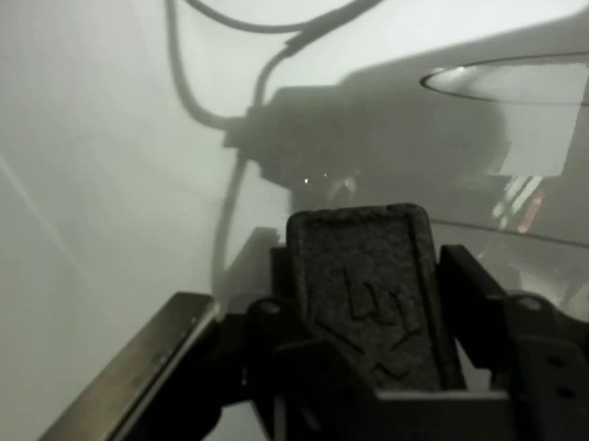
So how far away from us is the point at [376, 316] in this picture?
Roughly 154 mm.

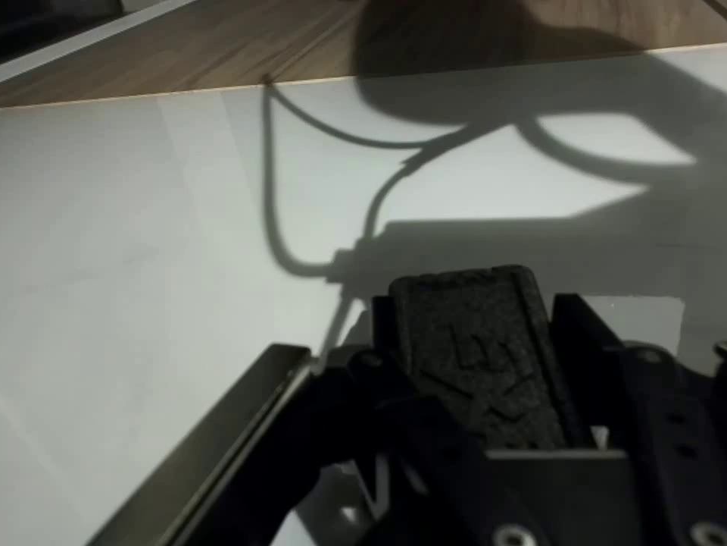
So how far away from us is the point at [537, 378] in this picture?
Roughly 140 mm.

